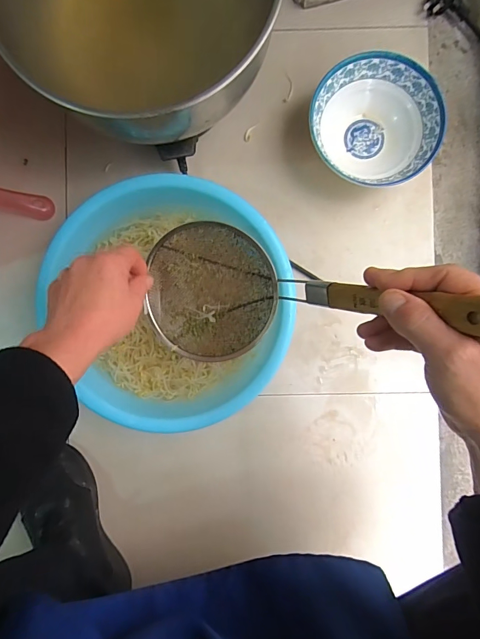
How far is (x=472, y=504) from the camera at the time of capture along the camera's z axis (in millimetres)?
270

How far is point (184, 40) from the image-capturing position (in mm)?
496

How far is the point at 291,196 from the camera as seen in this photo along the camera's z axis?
2.079 feet

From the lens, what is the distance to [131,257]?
400 mm

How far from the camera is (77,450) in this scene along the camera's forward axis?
23.55 inches

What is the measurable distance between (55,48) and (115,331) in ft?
1.306

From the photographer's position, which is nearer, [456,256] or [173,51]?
[173,51]

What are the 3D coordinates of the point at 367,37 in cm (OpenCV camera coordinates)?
(22.1, -49.1, 65.9)

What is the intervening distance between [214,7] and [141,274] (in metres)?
0.361

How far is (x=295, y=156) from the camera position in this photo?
0.637 metres

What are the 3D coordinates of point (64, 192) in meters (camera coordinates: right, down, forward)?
(-0.289, -0.209, 0.626)

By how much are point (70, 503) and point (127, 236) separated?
40.0cm

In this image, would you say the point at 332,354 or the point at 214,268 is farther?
the point at 332,354

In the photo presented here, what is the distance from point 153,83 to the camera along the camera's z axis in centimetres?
51.3

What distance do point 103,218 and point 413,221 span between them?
0.488 meters

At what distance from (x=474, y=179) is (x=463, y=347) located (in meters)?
0.568

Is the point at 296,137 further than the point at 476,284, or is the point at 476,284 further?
the point at 296,137

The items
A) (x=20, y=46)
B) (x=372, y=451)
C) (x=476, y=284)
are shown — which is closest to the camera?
(x=476, y=284)

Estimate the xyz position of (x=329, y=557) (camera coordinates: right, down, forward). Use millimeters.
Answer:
(106, 282, 448)

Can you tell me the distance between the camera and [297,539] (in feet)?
2.012

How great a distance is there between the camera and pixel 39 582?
16.78 inches

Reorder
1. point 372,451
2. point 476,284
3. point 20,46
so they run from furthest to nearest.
point 372,451
point 20,46
point 476,284

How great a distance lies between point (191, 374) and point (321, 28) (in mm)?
631
